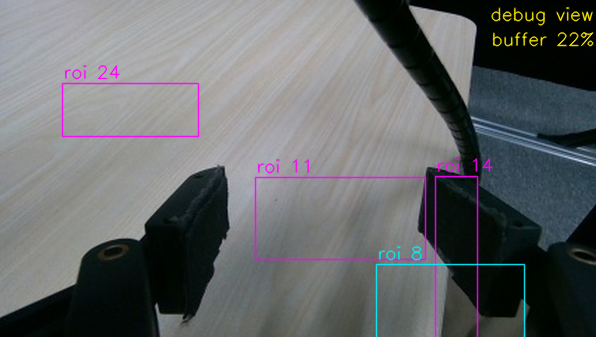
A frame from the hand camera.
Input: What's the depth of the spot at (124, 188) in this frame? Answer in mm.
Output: 172 mm
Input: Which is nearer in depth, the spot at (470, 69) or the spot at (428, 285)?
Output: the spot at (428, 285)
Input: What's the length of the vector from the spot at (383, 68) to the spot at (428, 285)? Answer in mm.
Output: 185 mm
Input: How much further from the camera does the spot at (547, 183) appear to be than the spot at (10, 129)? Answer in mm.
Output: 789 mm
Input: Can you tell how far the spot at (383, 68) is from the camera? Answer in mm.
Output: 260 mm
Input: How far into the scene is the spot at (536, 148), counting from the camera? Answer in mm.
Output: 1089 mm
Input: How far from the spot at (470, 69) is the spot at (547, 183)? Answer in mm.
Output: 993 mm
